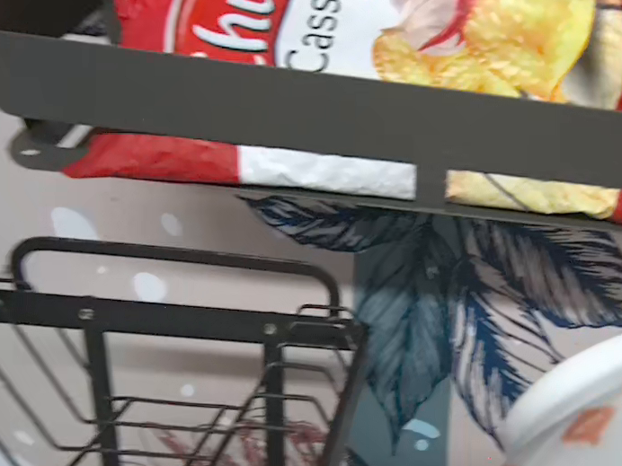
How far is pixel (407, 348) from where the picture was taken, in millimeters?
483 mm

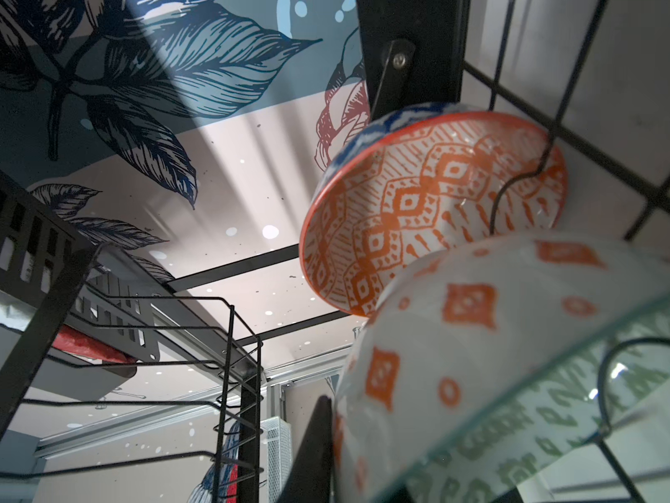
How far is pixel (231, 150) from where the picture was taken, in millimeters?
309 mm

